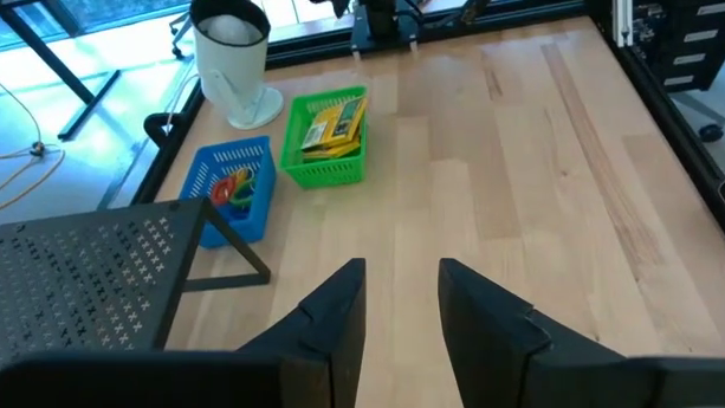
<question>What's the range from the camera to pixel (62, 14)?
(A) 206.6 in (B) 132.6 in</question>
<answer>B</answer>
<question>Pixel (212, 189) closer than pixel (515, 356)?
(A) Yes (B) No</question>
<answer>B</answer>
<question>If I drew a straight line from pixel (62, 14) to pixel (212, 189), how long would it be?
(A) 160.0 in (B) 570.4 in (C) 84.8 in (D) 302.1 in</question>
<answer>A</answer>
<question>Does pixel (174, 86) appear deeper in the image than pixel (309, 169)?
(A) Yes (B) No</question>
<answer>A</answer>
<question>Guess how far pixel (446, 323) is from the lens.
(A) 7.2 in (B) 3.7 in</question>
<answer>B</answer>
